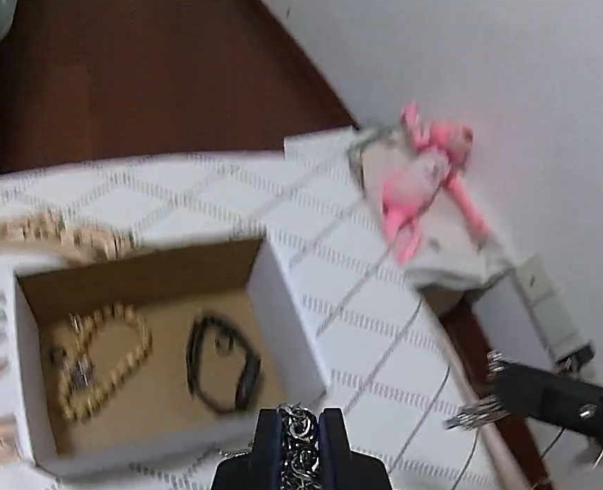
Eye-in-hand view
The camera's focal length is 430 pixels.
**I want the one farther from the camera, the surface at column 455, row 2 or the surface at column 240, row 237.**
surface at column 455, row 2

**I want the one farther from the camera, the surface at column 504, row 114 or the surface at column 269, row 29.**
surface at column 269, row 29

**I want the one farther from the camera, the surface at column 465, row 56 or the surface at column 240, row 71.**
surface at column 240, row 71

**The surface at column 504, row 114 from the surface at column 455, row 2, distance (metres)? No need to be exact. Leave out the unit.**
0.29

